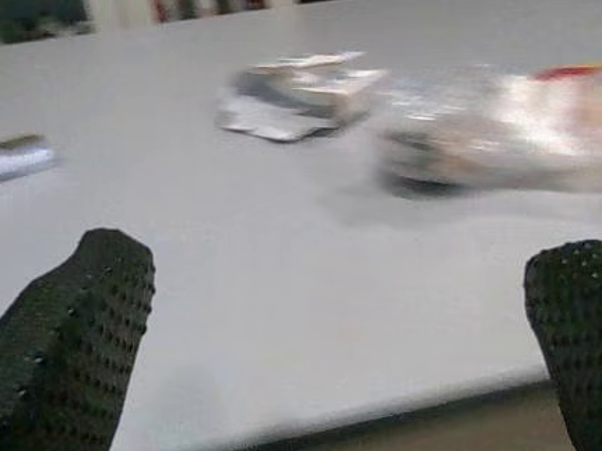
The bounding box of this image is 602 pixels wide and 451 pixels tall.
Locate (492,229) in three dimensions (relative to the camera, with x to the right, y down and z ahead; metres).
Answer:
(0.097, 0.002, 0.282)

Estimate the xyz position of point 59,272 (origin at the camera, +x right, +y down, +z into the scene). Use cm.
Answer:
(-3.4, 0.7, 8.0)

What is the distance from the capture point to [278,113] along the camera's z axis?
428 millimetres

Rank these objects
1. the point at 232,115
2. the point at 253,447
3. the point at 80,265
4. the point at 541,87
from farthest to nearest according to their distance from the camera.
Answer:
the point at 232,115 > the point at 541,87 > the point at 253,447 > the point at 80,265

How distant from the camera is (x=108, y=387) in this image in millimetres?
80

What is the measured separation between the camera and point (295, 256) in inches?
10.98

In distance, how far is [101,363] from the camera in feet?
0.25

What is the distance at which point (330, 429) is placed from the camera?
0.20 metres

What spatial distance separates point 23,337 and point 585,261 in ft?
0.27

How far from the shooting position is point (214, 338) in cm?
23.5

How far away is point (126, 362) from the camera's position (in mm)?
88

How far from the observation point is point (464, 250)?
269mm

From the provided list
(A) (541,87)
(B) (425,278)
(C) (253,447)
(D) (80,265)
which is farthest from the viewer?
(A) (541,87)

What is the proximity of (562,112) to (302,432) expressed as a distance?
225 mm

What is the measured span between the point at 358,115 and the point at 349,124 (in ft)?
0.04

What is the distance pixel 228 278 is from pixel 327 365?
0.07 metres

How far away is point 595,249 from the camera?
9.1 cm

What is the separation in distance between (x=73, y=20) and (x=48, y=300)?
48.91 inches

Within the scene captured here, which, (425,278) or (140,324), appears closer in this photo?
(140,324)

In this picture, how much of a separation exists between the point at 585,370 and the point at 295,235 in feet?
0.71

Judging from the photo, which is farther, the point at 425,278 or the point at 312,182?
the point at 312,182

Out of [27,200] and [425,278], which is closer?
[425,278]

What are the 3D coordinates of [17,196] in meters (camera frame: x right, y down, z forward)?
(-0.185, -0.019, 0.365)
